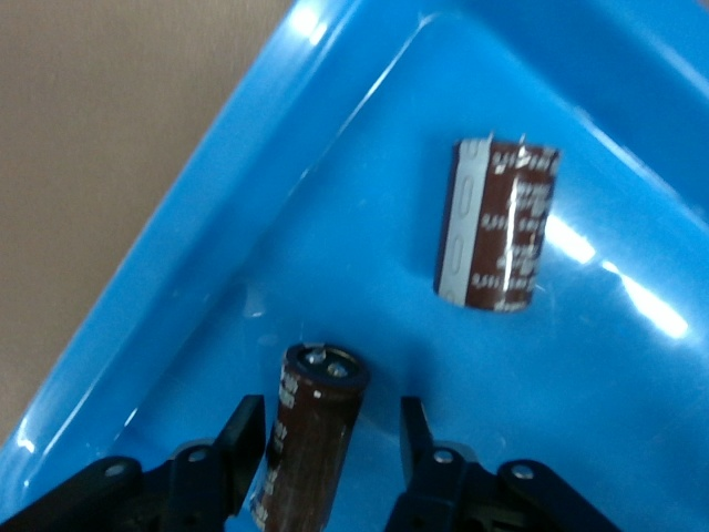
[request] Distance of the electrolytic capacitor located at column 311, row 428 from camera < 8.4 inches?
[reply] yes
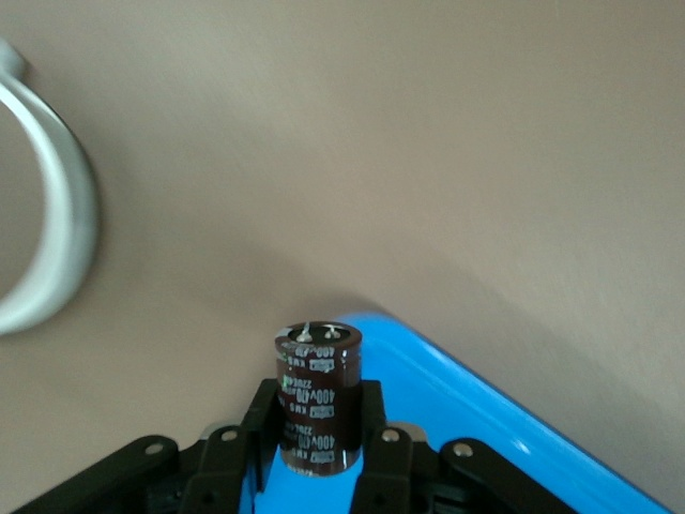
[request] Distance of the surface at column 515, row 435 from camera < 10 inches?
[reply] yes
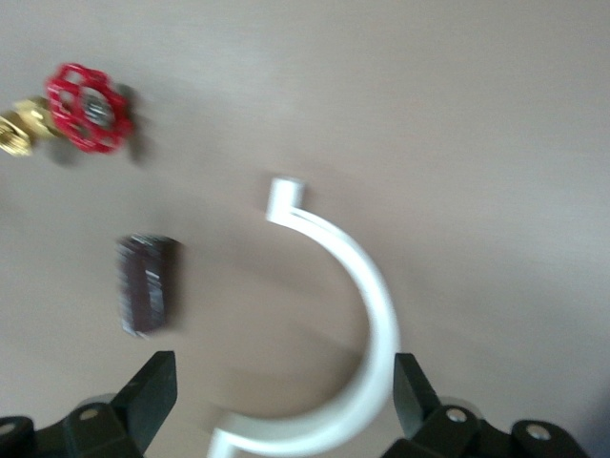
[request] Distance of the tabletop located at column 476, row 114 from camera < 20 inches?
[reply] yes
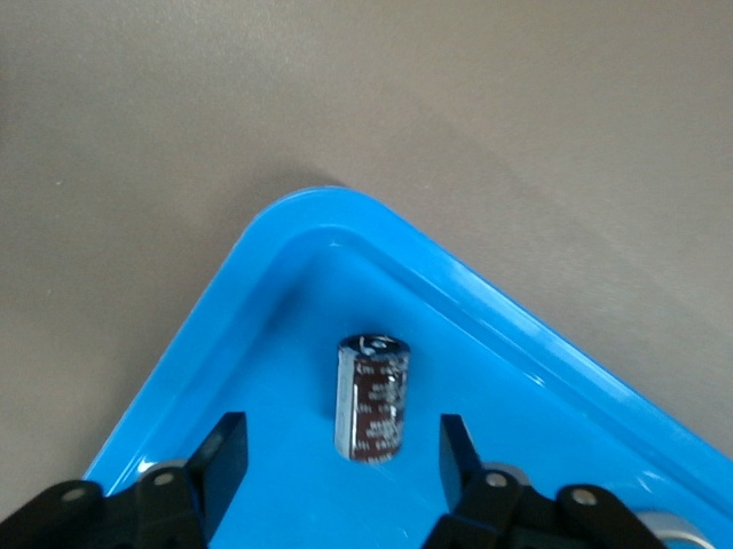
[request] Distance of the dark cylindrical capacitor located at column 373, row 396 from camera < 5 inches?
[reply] no
